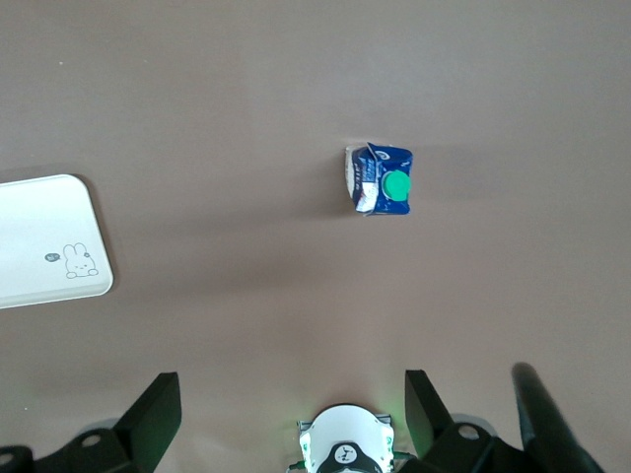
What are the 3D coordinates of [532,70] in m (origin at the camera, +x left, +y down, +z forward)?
(-0.334, -0.261, 0.588)

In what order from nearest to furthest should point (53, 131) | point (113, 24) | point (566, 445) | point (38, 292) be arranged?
point (566, 445)
point (113, 24)
point (53, 131)
point (38, 292)

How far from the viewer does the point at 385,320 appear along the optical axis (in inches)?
27.65

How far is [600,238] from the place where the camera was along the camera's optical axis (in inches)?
25.77

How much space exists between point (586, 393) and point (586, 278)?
243 mm

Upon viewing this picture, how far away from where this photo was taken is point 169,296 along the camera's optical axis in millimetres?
697

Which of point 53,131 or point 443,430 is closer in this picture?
point 443,430

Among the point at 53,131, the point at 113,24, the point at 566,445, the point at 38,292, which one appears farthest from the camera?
the point at 38,292

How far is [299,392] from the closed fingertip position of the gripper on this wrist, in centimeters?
63.1

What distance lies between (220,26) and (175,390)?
585 mm

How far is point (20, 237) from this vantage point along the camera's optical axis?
2.185 feet

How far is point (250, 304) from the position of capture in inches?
27.48

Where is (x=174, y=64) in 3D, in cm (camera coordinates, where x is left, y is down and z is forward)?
(22.6, -27.3, 59.5)

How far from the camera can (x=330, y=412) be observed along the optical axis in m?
0.745

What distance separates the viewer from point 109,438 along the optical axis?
0.347ft

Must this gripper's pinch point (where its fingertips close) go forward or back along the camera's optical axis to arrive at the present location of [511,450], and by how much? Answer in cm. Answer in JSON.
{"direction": "back", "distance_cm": 5.9}

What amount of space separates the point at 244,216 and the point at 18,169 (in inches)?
15.32

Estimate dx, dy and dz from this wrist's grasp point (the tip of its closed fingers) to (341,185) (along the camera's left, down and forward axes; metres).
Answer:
(-0.050, -0.147, 0.476)

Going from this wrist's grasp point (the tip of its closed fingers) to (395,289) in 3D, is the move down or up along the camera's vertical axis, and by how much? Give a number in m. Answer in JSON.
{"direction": "down", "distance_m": 0.032}

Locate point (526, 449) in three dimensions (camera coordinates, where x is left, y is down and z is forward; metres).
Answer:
(-0.056, 0.057, 0.102)

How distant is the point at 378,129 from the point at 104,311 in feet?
1.951

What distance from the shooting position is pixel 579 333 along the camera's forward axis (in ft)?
2.303

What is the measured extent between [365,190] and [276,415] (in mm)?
538

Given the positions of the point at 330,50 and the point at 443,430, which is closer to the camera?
the point at 443,430

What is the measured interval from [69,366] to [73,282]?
0.184 m

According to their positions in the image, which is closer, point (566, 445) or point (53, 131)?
point (566, 445)

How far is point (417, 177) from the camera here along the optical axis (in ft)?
2.081
